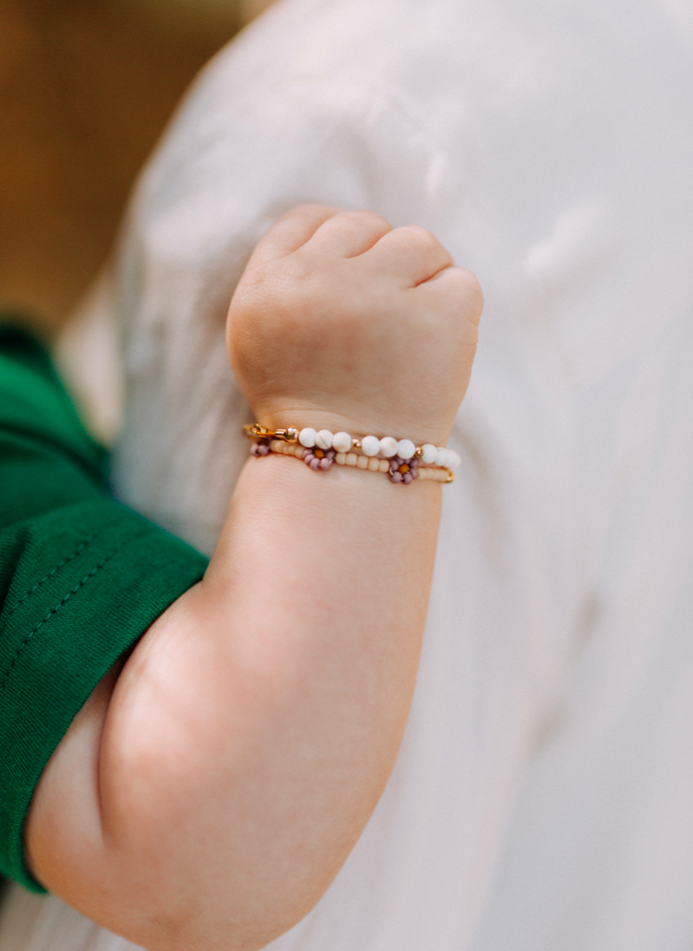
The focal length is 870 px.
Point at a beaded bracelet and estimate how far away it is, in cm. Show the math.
Pixel: (367, 460)
Edges: (243, 431), (456, 465)
Span in the image = √((456 − 243)² + (465 − 431)²) = 216 px
Real span ≈ 4.5 cm
Depth = focal length × real span ÷ span in the image = 870 × 4.5 ÷ 216 = 18.1 cm
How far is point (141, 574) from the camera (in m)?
0.185
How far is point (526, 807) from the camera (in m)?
0.218
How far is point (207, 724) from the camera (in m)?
0.168
